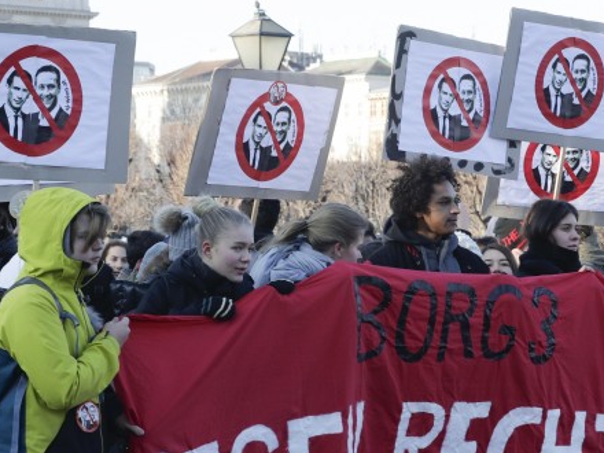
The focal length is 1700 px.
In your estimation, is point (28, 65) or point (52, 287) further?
point (28, 65)

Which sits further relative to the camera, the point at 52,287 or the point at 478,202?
the point at 478,202

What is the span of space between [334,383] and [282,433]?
0.33m

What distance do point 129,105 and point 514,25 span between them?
9.10 feet

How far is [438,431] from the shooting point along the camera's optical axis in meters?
7.42

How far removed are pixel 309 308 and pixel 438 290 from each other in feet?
2.49

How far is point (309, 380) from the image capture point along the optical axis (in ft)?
22.8

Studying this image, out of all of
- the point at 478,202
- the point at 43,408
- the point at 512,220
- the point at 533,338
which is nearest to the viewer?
the point at 43,408

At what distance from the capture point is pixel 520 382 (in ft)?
25.2

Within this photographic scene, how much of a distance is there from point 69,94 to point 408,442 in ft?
7.64

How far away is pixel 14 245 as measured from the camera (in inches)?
319

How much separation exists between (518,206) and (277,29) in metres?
2.13

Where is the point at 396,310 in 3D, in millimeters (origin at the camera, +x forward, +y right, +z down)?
(7347, 406, 365)

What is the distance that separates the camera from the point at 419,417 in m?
7.36

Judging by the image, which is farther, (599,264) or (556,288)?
(599,264)

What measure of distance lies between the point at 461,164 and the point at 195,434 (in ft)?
12.1

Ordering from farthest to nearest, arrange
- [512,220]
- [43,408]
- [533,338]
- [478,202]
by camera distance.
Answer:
[478,202] > [512,220] > [533,338] > [43,408]

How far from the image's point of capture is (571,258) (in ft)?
27.3

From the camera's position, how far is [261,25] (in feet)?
39.8

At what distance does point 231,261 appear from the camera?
669 centimetres

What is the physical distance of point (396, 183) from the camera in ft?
26.2

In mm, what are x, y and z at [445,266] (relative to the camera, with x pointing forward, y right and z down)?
(7819, 660, 186)

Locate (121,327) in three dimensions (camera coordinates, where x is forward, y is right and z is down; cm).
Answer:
(602, -64, 36)
